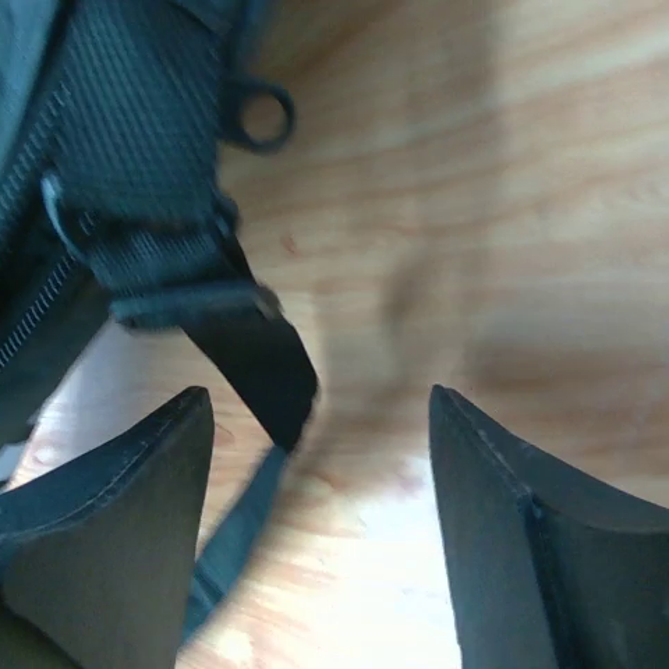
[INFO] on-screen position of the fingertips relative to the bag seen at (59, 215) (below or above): below
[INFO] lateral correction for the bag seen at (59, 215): left
